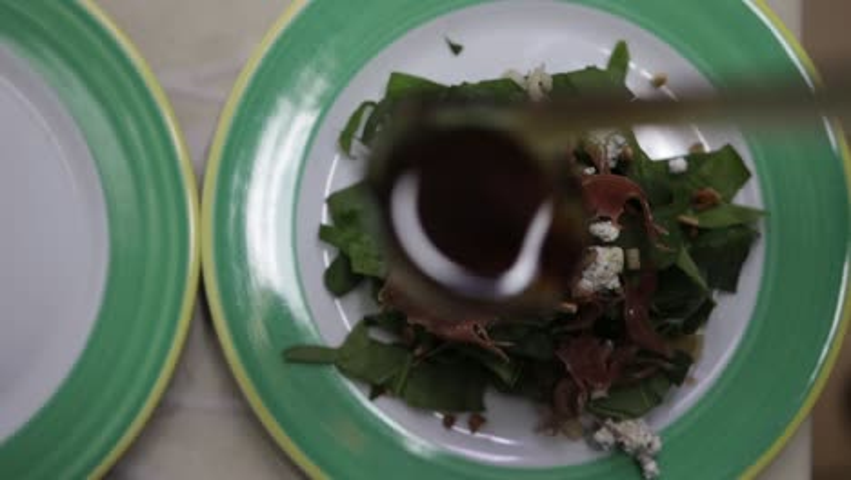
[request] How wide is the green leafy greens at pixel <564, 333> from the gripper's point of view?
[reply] approx. 195 mm
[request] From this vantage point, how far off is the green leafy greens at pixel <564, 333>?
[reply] approx. 629 mm
